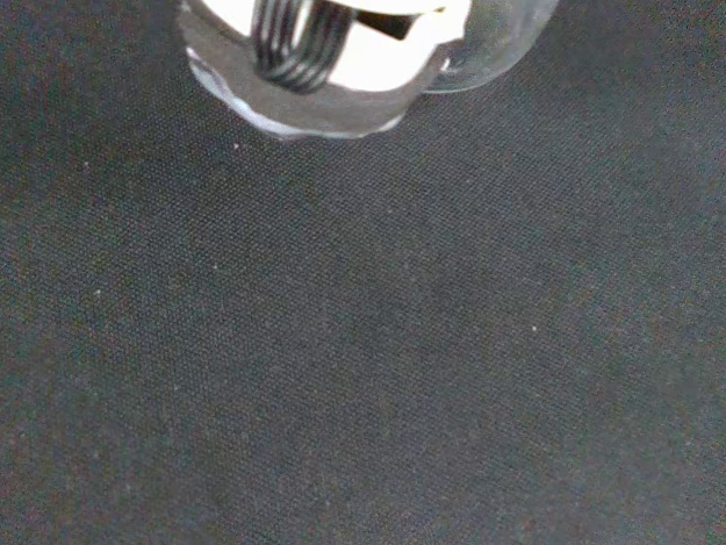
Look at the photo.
- distance camera the cloth @ (364,341)
Use inches.
- approximately 5.3 in
- Is the separation between the spot at pixel (576,507) and the camera under 3.5 in? Write 1 for yes and 0 for no.
- 0
- what is distance of the spot at pixel (227,445) to the camera
Use inches.
- approximately 5.0 in
- How much distance separates the camera from the spot at pixel (365,239)? Use inches.
- approximately 5.5 in
- So how far away from us is the spot at pixel (367,336) in this picture? Use inches.
- approximately 5.3 in
- What depth does the camera see the spot at pixel (19,359) at? Use inches.
- approximately 5.0 in
- Now find how far the spot at pixel (365,239) is from the cloth @ (364,341). Use inches.
- approximately 0.8 in
- What's the depth of the spot at pixel (15,11) in this frame? Use inches.
- approximately 5.8 in
